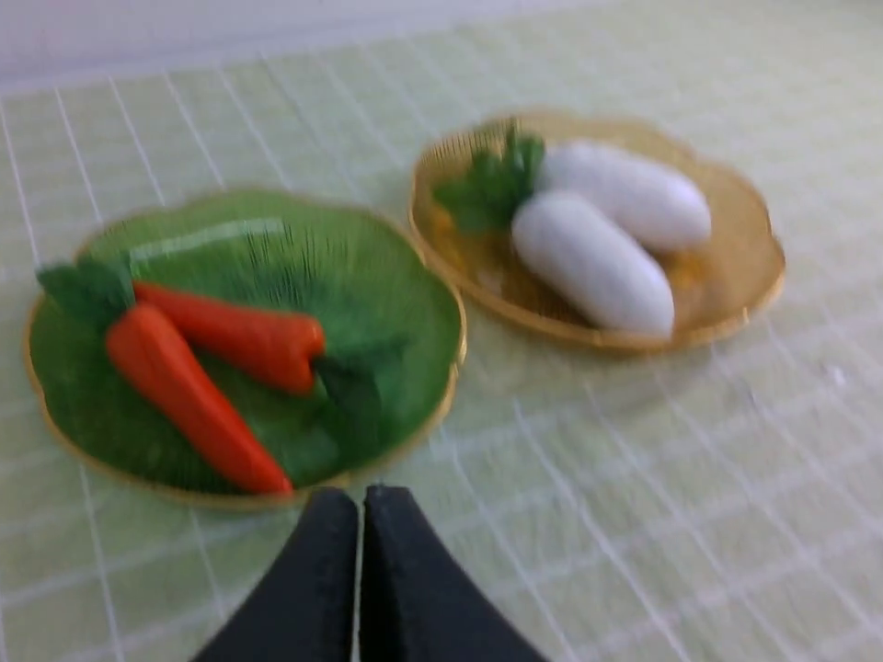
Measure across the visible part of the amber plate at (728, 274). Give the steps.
Actual size ≈ 24.6 cm
Opposite edges: (409, 209), (784, 254)
Apparent size = sqrt((784 - 409)^2 + (254 - 209)^2) = 378 px
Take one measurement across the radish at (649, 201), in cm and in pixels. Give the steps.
Actual size ≈ 12.6 cm
Opposite edges: (550, 147), (709, 235)
Apparent size = sqrt((709 - 550)^2 + (235 - 147)^2) = 182 px
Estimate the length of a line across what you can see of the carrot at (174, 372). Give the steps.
Actual size ≈ 3.5 cm
Opposite edges: (146, 398), (193, 355)
Apparent size = sqrt((193 - 146)^2 + (398 - 355)^2) = 64 px
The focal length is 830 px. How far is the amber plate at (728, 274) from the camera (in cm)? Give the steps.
Depth = focal length * actual size / apparent size = 830 * 24.6 / 378 = 54.0 cm
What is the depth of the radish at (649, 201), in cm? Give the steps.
Depth = focal length * actual size / apparent size = 830 * 12.6 / 182 = 57.5 cm
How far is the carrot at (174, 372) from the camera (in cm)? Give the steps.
Depth = focal length * actual size / apparent size = 830 * 3.5 / 64 = 45.4 cm
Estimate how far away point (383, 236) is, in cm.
54.5
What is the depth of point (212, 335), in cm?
48.9
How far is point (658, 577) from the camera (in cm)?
41.4
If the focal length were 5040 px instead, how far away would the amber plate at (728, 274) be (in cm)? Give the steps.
Depth = focal length * actual size / apparent size = 5040 * 24.6 / 378 = 328.0 cm
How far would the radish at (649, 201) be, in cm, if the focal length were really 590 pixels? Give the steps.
Depth = focal length * actual size / apparent size = 590 * 12.6 / 182 = 40.8 cm
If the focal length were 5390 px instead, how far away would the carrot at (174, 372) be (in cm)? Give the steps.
Depth = focal length * actual size / apparent size = 5390 * 3.5 / 64 = 294.8 cm
